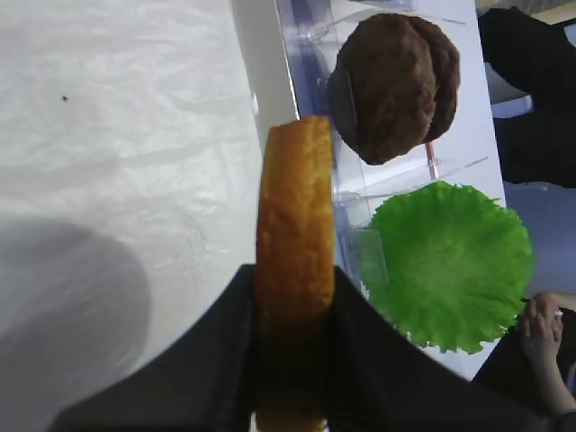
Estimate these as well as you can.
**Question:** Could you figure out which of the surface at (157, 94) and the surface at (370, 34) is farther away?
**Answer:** the surface at (370, 34)

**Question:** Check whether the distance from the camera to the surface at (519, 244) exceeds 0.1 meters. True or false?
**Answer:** true

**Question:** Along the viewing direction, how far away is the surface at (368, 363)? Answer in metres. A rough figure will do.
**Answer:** approximately 0.07 meters

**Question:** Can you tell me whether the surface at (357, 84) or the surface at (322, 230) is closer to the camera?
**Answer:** the surface at (322, 230)

